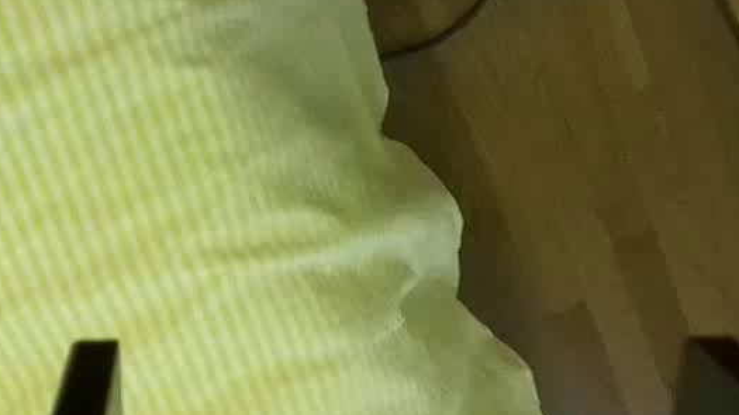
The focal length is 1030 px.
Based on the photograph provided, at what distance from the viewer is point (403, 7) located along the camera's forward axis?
1272 millimetres

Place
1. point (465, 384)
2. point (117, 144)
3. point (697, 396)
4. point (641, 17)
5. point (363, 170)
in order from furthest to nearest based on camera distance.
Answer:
1. point (641, 17)
2. point (465, 384)
3. point (363, 170)
4. point (117, 144)
5. point (697, 396)

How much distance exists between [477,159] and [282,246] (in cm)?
89.9

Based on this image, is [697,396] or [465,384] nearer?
[697,396]

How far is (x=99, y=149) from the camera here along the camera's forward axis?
443mm

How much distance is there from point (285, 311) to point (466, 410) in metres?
0.18

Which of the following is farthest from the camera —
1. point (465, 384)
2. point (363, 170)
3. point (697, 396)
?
point (465, 384)

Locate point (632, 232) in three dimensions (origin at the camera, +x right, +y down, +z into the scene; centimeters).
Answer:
(34.3, 3.5, 144.6)

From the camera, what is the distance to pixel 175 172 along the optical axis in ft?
1.49

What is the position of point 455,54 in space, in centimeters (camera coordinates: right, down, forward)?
(10.0, -18.8, 130.7)

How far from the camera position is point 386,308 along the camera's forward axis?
54.4 centimetres

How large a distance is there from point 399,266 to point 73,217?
0.19 metres

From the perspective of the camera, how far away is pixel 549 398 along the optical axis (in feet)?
4.95

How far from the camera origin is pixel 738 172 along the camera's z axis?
144.9 centimetres

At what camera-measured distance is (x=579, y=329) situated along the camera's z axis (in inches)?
58.26

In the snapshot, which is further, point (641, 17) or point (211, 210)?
point (641, 17)

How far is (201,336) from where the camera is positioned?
480mm

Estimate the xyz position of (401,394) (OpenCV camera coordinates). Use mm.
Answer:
(16, 98, 544)

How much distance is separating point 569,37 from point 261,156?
0.93 meters

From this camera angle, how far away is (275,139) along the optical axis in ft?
1.58

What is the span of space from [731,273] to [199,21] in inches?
47.30

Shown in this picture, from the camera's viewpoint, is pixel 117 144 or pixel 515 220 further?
pixel 515 220
